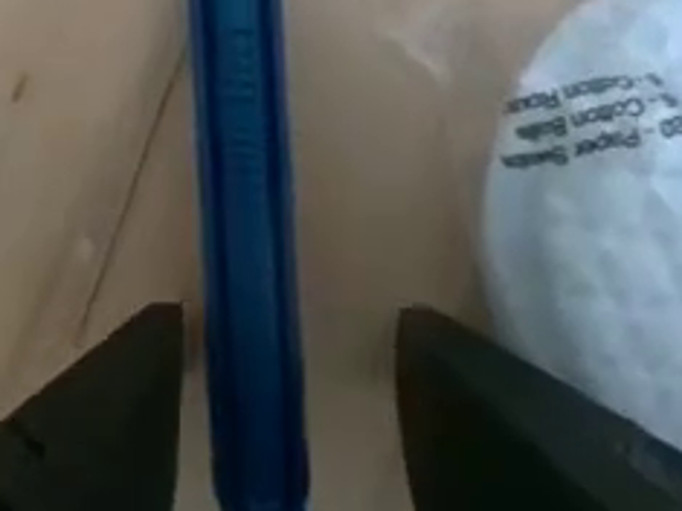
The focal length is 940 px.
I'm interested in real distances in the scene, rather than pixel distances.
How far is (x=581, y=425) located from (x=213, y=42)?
0.050 metres

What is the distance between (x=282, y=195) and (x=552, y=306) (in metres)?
0.028

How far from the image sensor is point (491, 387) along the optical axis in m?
0.085

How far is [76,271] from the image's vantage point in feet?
0.355

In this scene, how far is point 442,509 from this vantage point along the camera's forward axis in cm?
9.3

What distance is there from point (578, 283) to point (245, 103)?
0.036m

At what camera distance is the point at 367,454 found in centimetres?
11.4

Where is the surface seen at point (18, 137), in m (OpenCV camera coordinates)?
(-0.038, -0.014, 0.105)

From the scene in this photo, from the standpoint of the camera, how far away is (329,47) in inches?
4.22

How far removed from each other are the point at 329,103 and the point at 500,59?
20 millimetres

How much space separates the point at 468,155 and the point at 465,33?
0.014 m

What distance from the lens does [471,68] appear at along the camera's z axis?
0.357ft

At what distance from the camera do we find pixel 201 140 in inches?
3.78

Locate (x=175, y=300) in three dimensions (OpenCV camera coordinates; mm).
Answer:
(-20, 5, 110)

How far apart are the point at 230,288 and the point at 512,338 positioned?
1.12 inches

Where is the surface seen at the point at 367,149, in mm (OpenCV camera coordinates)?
(3, -12, 109)

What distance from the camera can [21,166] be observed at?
0.106m

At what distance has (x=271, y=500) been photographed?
0.320 ft
